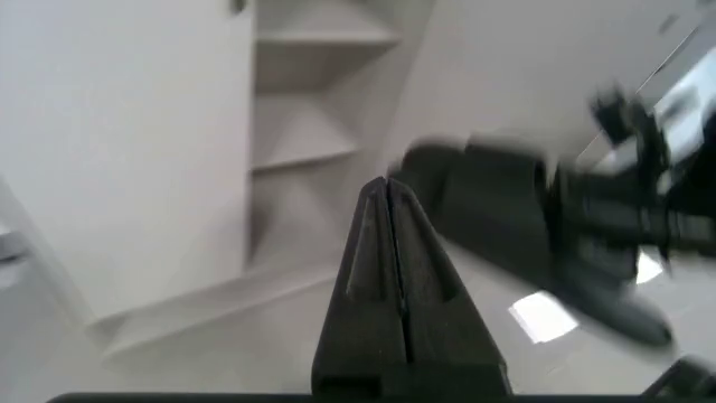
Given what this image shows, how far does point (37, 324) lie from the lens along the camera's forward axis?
0.638 meters

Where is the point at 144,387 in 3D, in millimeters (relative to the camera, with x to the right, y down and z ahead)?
(-366, 311, 626)

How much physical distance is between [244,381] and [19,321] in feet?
1.315

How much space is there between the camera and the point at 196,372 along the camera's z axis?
2.219 feet

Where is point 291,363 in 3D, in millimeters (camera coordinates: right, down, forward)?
(-130, 309, 724)

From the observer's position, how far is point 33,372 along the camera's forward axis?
60.2 centimetres

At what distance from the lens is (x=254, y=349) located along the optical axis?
2.369 ft

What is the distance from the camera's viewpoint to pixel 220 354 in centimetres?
70.5

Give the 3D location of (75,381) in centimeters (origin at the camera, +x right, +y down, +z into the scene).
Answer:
(-47.4, 29.2, 61.1)

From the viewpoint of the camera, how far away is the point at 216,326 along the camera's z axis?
2.404 ft

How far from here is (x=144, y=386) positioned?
0.629 metres

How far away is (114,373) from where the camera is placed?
62.8 centimetres

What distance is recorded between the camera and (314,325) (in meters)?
0.783
